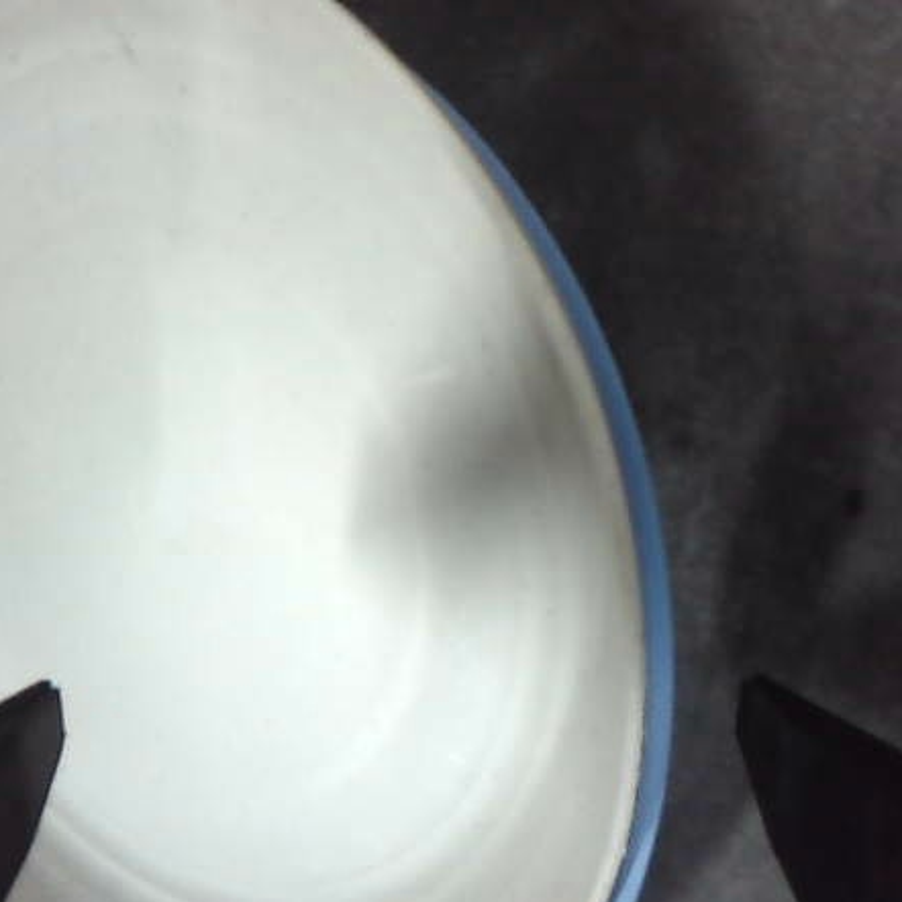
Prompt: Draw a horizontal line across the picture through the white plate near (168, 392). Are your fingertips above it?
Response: No.

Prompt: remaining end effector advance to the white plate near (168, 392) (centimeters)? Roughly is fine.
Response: Approx. 6 centimeters.

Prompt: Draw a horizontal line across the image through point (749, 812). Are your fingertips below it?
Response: No.

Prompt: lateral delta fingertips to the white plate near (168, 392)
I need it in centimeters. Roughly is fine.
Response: Should be 4 centimeters to the left.

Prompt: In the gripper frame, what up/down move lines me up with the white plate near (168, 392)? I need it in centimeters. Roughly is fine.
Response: Go 3 centimeters up.

